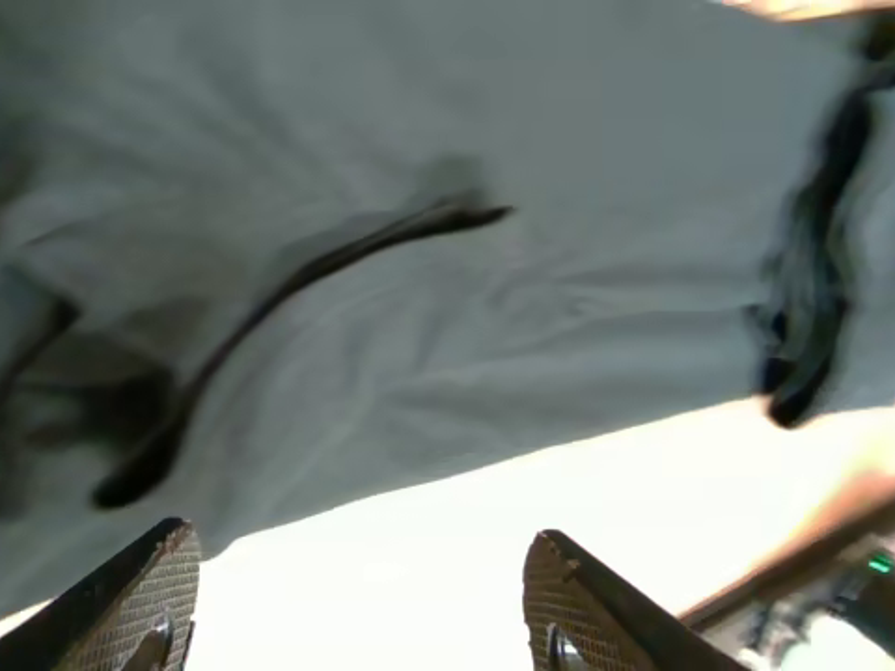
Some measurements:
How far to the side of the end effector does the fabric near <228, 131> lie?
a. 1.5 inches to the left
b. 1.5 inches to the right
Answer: a.
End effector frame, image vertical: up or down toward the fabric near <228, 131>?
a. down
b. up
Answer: b.
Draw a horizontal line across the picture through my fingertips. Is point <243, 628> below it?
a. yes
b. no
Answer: a.
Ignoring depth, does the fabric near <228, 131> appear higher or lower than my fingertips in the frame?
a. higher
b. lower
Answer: a.
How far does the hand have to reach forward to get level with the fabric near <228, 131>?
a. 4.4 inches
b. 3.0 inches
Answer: a.
